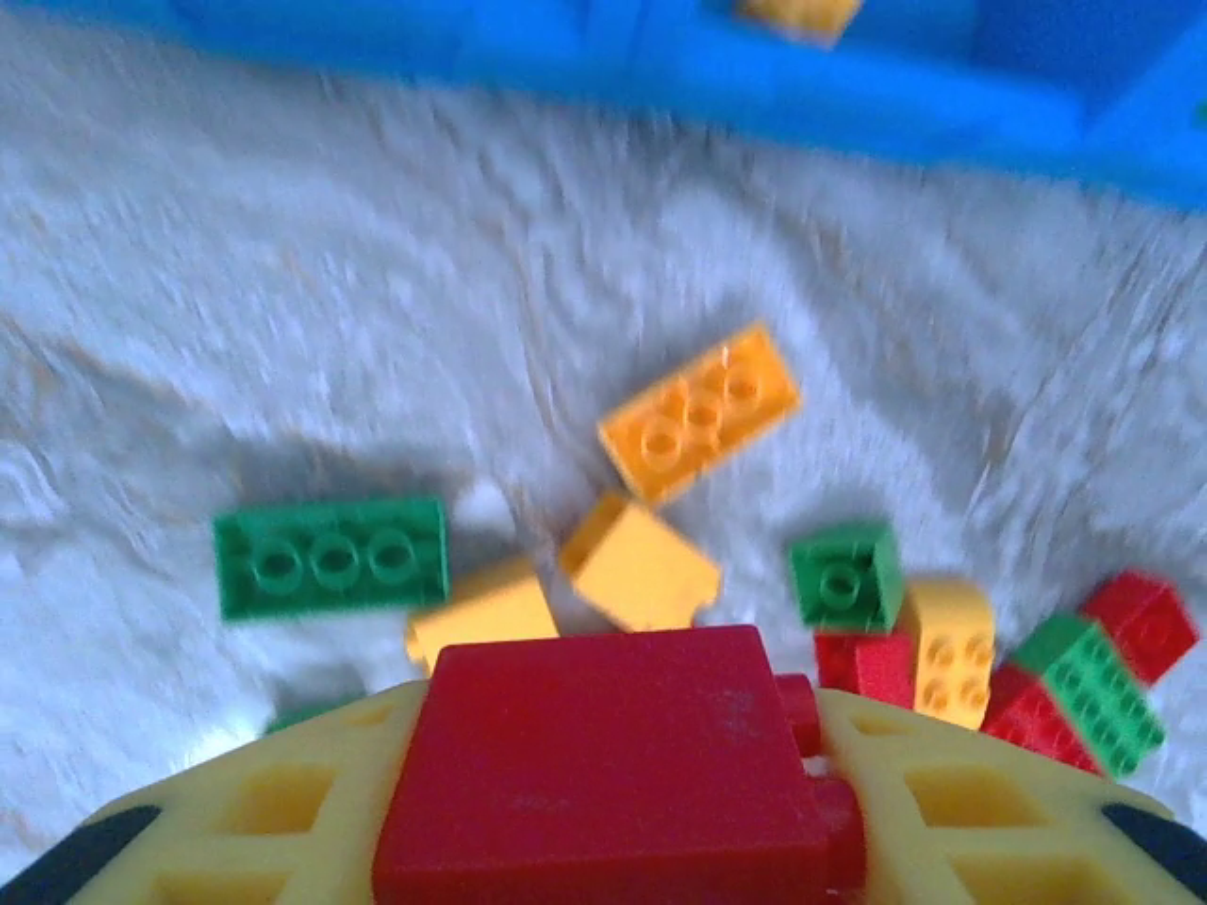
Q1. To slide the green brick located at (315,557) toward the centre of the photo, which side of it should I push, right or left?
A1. left

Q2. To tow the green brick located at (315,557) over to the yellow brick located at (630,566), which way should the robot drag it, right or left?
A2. right

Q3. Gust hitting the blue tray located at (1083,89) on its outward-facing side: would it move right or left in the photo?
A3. left

